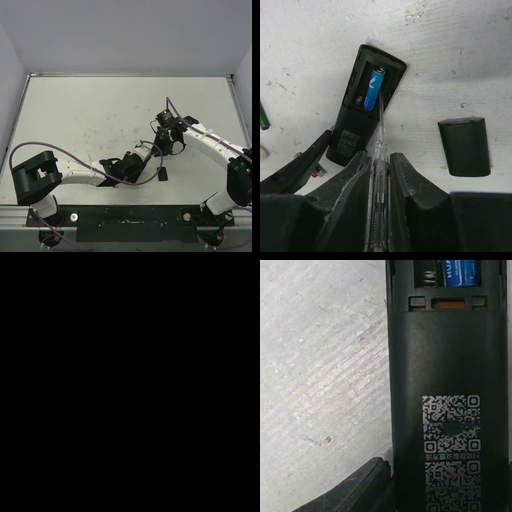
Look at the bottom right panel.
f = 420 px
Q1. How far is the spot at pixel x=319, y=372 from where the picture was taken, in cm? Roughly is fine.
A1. approximately 16 cm

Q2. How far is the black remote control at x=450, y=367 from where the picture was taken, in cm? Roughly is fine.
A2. approximately 13 cm

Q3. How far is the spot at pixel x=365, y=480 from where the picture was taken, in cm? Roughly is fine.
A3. approximately 12 cm

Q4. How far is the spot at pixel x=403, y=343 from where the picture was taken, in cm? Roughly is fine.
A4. approximately 14 cm

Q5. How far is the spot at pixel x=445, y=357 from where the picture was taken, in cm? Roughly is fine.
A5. approximately 13 cm

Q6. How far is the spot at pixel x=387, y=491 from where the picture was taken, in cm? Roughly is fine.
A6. approximately 13 cm

